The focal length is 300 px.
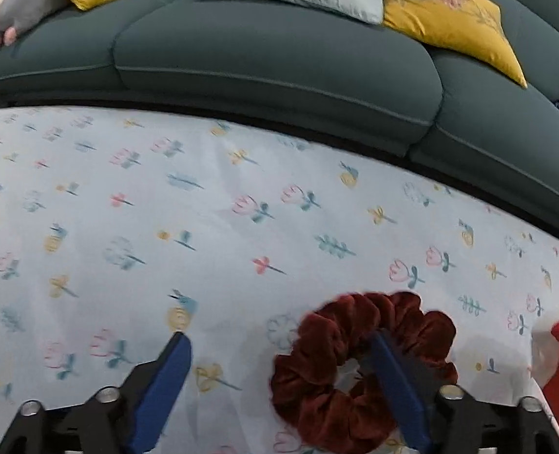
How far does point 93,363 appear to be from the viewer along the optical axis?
0.369 ft

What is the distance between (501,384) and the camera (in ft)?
0.42

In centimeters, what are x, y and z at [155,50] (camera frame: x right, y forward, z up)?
(-25.4, 51.0, 37.3)

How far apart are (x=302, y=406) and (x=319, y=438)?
1.5 centimetres

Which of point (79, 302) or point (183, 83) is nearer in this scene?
point (79, 302)

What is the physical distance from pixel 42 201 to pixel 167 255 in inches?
4.32

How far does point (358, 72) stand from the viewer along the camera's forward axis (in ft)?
1.61

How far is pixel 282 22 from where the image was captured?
50.0 centimetres

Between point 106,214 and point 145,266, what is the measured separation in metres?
0.05

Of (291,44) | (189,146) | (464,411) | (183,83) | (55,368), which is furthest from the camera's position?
(183,83)

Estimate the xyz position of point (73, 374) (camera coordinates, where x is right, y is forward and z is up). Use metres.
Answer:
(-0.100, 0.107, -0.069)

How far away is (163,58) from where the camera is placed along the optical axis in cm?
51.6

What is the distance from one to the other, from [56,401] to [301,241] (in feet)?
0.52

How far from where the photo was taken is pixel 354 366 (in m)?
0.13

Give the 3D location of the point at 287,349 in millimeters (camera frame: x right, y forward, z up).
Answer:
(4, 133, -57)

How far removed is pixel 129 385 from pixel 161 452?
0.06m

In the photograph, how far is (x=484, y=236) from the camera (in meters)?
0.19

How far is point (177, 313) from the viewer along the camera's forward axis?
5.28 inches

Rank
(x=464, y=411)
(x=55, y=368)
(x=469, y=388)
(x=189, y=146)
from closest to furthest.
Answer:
1. (x=464, y=411)
2. (x=55, y=368)
3. (x=469, y=388)
4. (x=189, y=146)

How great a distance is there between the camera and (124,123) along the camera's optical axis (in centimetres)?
20.8

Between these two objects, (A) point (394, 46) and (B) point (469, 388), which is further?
(A) point (394, 46)

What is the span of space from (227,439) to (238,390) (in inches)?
0.94
